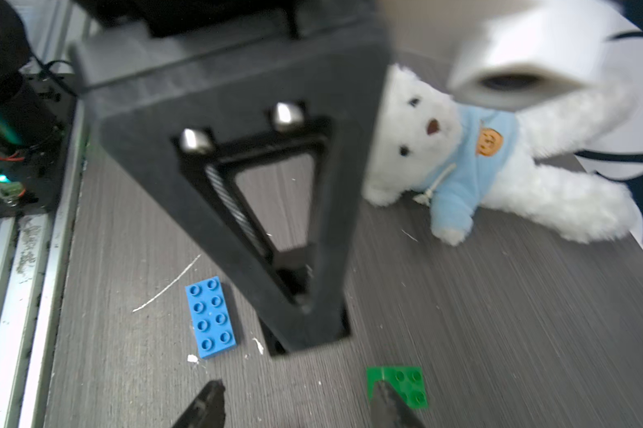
### If the image is rotated 180 degrees, which side of the blue brick near <215, 335> does the green square brick near <406, 378> end up on: right or left?
left

### Which half of the photo, right or left, would you crop off to get rid of the blue brick near <215, 335>?
left

